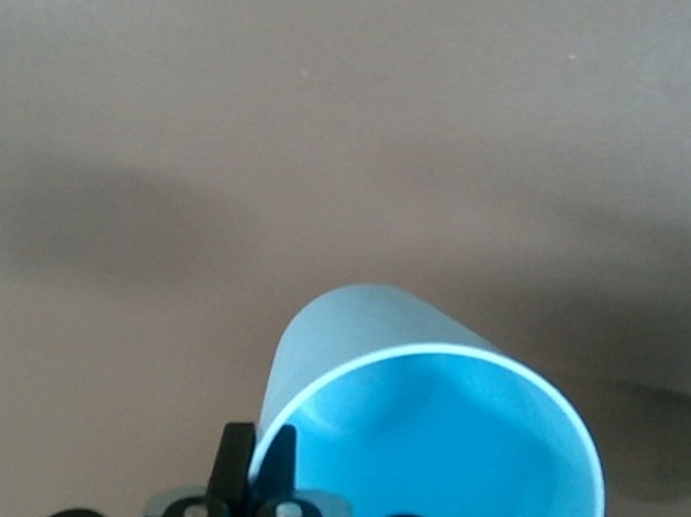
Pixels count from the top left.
Compute the norm of the vector from the point at <188, 289> to the point at <354, 244>. Answer in cm.
=> 10.4
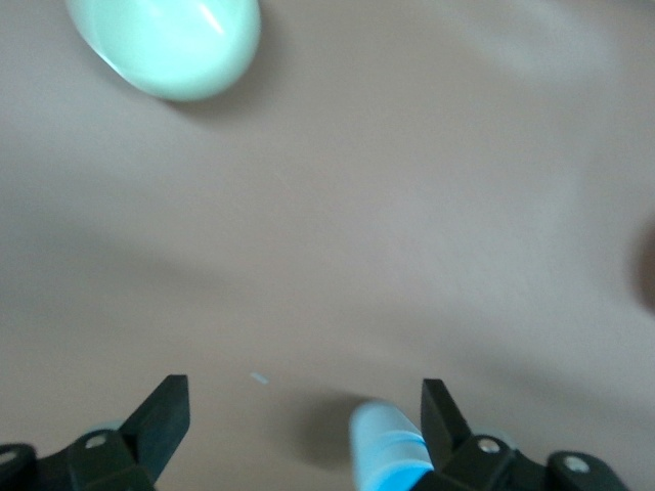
Compute the norm of the vector from the point at <127, 99> to the point at <439, 185>. Answer in cm.
=> 31.3
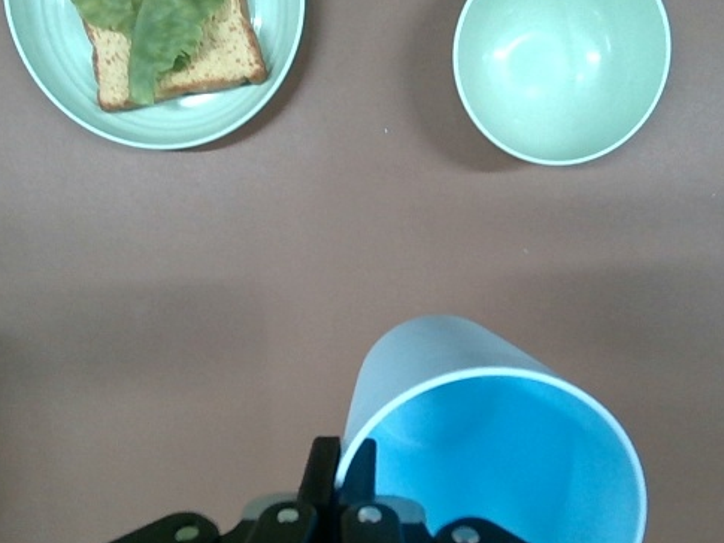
Compute the norm of the vector from the point at <544, 20> to the point at <641, 233>. Answer in cm.
=> 17.0
